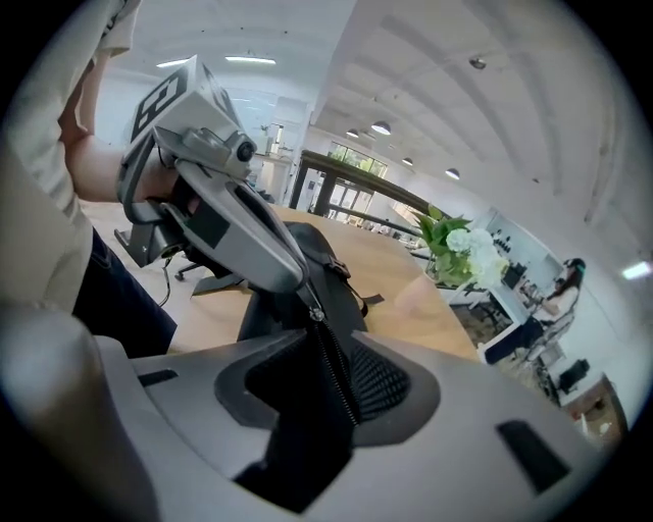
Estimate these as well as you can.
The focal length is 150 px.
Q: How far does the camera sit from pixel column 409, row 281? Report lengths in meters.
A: 0.536
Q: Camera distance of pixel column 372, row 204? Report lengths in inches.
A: 193.9
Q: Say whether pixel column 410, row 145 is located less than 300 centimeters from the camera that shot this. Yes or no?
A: No.
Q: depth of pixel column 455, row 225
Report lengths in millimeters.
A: 257
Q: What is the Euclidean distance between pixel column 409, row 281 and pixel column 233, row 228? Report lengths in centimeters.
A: 59.6
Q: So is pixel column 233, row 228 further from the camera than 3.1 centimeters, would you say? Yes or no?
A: Yes.
